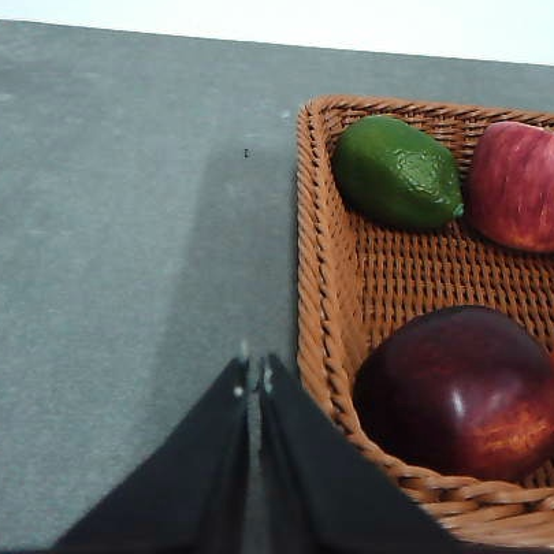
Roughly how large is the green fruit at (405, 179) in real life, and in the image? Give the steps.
True size ≈ 8.1 cm
Endpoints: (336, 145), (462, 208)
Size in pixels = √((462 − 336)² + (208 − 145)²) = 141 px
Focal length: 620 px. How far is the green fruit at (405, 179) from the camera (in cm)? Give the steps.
Distance = focal length × true size ÷ size in pixels = 620 × 8.1 ÷ 141 = 35.6 cm
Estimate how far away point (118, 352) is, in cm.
28.9
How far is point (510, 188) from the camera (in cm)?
33.0
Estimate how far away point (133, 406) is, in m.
0.26
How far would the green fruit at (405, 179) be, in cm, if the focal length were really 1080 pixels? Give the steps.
Distance = focal length × true size ÷ size in pixels = 1080 × 8.1 ÷ 141 = 62.0 cm
